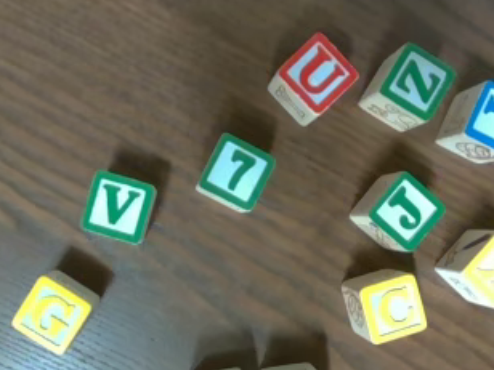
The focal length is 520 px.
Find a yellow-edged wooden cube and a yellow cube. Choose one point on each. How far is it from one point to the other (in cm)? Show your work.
Yellow-edged wooden cube: pixel (486, 266), depth ≈ 26.2 cm
Yellow cube: pixel (58, 305), depth ≈ 25.6 cm
Difference in the image plane ≈ 21.6 cm
Depth difference = 26.2 − 25.6 = 0.6 cm
Total distance = √(difference in the image plane² + depth difference²) = √(21.6² + 0.6²) = 21.6 cm
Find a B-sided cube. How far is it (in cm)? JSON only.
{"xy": [398, 212], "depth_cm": 26.0}
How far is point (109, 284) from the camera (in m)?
0.287
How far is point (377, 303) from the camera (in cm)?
26.2
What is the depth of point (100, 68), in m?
0.280
